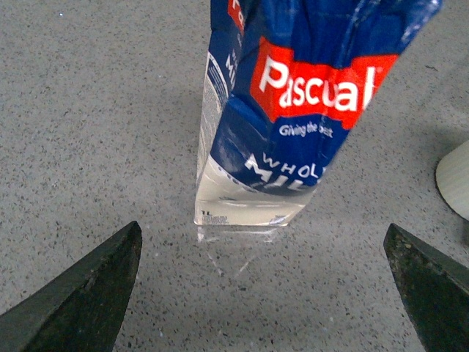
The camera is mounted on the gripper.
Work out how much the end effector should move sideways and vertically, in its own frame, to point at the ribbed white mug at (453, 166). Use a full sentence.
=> The gripper should go 18.0 cm to the right and 4.9 cm down.
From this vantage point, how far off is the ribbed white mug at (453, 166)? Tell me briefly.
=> 25.2 cm, roughly.
